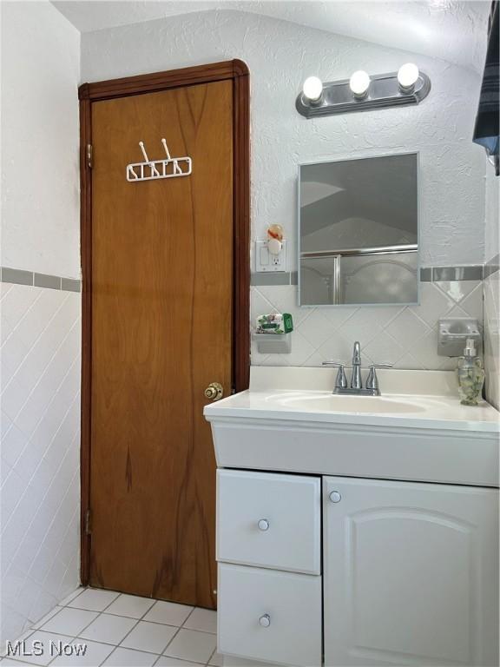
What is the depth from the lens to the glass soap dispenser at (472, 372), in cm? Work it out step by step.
Opposite edges: (471, 339), (471, 405)
Actual size parallel to the image plane ≈ 20.6 cm
Size in pixels = 405 − 339 = 66 px
Focal length ≈ 470 px
Depth = focal length × actual size ÷ size in pixels = 470 × 20.6 ÷ 66 = 146.7 cm
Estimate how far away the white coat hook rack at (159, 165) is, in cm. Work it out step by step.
Opposite edges: (125, 167), (192, 159)
Actual size parallel to the image plane ≈ 27.1 cm
Size in pixels = √((192 − 125)² + (167 − 159)²) = 67 px
Depth = focal length × actual size ÷ size in pixels = 470 × 27.1 ÷ 67 = 190.1 cm
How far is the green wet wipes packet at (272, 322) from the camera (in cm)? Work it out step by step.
Opposite edges: (256, 324), (293, 323)
Actual size parallel to the image plane ≈ 13.5 cm
Size in pixels = √((293 − 256)² + (324 − 323)²) = 37 px
Depth = focal length × actual size ÷ size in pixels = 470 × 13.5 ÷ 37 = 171.5 cm
